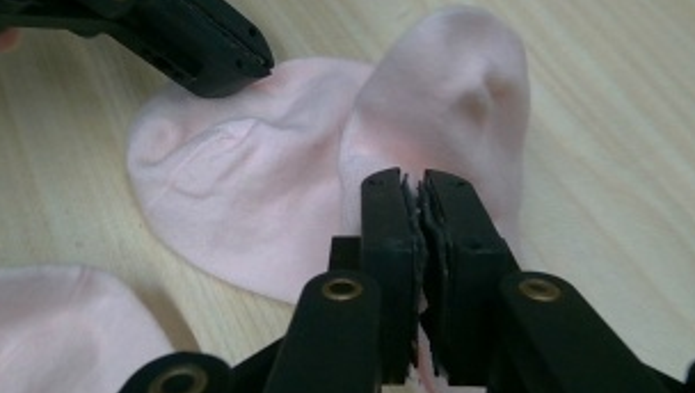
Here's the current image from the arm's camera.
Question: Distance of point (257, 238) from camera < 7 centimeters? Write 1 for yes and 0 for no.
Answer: 0

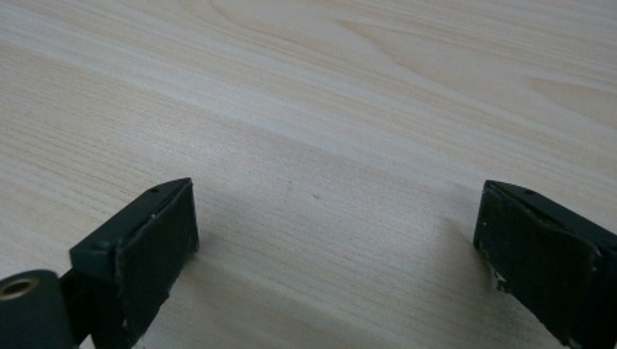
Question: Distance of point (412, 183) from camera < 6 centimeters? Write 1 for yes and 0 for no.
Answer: 0

